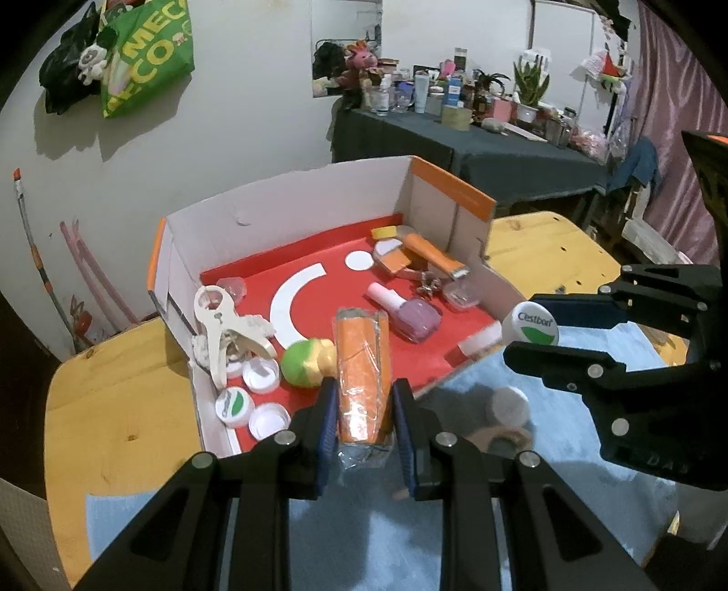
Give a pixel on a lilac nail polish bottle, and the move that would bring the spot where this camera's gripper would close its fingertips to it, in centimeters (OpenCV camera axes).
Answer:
(409, 313), offset (4.0, -3.6, 11.2)

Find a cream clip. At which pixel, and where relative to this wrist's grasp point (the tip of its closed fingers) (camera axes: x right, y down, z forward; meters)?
(223, 327), offset (-0.111, -0.026, 0.068)

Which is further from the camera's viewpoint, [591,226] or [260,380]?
[591,226]

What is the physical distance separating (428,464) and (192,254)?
27.7 cm

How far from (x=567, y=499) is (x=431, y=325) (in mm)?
196

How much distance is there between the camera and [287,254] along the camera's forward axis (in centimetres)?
30.1

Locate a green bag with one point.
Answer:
(145, 54)

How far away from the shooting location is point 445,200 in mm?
264

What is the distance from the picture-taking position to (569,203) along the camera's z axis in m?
1.10

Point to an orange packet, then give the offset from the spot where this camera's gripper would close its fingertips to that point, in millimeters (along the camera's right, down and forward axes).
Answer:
[364,363], offset (0, -14, -14)

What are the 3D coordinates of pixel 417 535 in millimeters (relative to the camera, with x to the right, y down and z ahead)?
(36, 151, 145)

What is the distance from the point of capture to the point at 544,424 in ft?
0.64

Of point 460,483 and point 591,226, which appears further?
point 591,226

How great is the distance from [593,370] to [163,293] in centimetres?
24.3

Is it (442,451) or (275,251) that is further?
(275,251)

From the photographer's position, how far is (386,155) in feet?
2.44

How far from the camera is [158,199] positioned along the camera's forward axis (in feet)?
2.55

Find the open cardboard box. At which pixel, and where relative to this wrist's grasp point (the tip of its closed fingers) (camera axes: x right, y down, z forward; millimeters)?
[291,200], offset (-74, -153, 130)

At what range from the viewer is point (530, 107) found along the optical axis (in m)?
0.78

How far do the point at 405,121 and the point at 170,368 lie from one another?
866mm

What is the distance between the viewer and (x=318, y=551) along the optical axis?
0.448 feet

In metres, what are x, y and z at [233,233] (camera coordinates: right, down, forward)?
(-0.133, -0.083, 0.252)
